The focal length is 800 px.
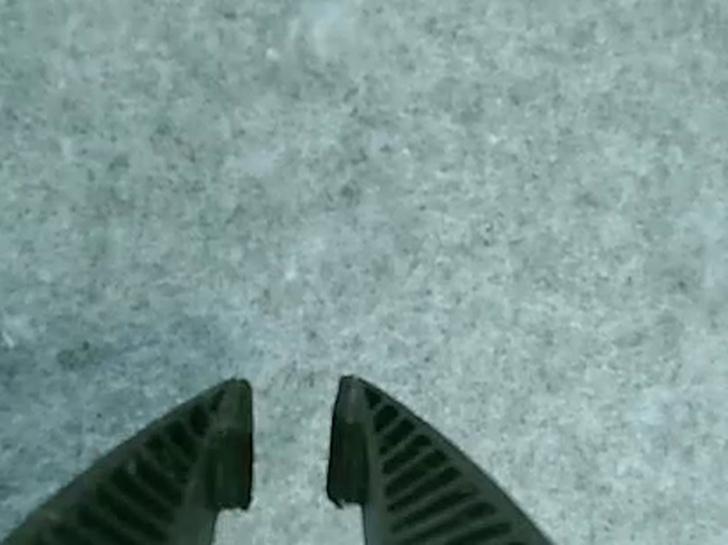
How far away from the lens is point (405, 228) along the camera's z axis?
17.1 centimetres

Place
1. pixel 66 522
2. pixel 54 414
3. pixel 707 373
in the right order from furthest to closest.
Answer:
1. pixel 707 373
2. pixel 54 414
3. pixel 66 522

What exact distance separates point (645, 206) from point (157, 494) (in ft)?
0.45

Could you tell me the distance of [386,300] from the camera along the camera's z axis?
6.62 inches

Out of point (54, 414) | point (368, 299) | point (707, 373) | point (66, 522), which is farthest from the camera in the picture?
point (707, 373)

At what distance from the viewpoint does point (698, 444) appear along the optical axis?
0.19 m

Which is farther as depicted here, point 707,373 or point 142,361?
point 707,373

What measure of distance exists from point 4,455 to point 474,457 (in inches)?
3.68

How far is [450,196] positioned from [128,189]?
0.223 ft

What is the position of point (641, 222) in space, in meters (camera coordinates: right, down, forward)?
(0.064, -0.012, 0.194)

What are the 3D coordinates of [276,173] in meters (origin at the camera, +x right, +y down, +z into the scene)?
(-0.018, -0.020, 0.162)

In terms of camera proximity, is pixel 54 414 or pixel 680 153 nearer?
pixel 54 414

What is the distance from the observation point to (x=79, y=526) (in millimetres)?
91

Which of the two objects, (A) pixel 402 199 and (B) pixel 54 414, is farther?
(A) pixel 402 199

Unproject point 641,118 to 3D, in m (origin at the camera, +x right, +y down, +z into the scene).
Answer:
(0.065, -0.036, 0.196)

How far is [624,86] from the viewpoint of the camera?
0.641 feet

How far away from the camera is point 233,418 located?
0.383 feet

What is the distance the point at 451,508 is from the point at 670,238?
0.12m

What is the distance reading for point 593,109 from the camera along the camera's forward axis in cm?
19.2

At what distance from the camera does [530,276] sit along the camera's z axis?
0.18 metres

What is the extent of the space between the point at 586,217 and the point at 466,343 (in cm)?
4.2

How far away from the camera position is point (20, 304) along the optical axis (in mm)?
142

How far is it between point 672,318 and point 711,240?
0.073 ft
